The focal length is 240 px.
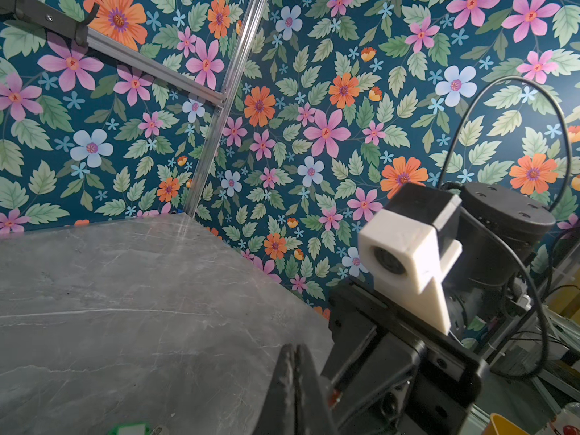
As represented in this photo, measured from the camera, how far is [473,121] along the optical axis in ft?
1.91

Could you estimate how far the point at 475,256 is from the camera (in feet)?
0.57

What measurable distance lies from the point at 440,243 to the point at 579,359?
0.74 metres

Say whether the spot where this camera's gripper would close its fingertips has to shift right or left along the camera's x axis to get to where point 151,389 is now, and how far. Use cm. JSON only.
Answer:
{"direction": "left", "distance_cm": 21.5}

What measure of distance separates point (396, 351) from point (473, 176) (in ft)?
2.06

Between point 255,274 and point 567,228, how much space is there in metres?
0.79

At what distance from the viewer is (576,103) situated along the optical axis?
50.8 centimetres

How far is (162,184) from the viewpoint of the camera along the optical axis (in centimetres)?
80.6

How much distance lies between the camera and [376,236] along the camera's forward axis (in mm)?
123

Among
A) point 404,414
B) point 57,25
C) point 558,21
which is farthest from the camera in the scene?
point 558,21

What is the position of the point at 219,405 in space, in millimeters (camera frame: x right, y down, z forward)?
(-115, 289, 399)

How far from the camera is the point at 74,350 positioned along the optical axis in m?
0.38

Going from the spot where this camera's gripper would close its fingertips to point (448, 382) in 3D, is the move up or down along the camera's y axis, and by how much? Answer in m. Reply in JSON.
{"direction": "down", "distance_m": 0.039}

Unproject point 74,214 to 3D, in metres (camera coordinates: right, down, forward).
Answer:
(-0.534, -0.007, 0.619)

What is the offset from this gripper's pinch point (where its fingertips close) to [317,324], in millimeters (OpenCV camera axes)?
(77, 232, 593)

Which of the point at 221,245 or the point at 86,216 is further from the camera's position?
the point at 221,245

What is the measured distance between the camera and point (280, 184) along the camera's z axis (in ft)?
2.68

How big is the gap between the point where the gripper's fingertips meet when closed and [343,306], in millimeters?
94

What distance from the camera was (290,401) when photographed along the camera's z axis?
0.213 feet

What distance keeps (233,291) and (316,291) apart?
29.0cm

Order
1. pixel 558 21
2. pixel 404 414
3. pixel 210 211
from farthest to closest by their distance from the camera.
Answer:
pixel 210 211 → pixel 558 21 → pixel 404 414

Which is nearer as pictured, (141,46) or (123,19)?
(123,19)

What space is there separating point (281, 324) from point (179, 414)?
0.30 meters

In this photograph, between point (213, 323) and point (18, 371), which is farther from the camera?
point (213, 323)

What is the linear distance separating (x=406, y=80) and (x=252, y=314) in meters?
0.69

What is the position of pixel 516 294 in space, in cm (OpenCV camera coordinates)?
(20.7, 6.5, 21.5)

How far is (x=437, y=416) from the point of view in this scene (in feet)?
0.47
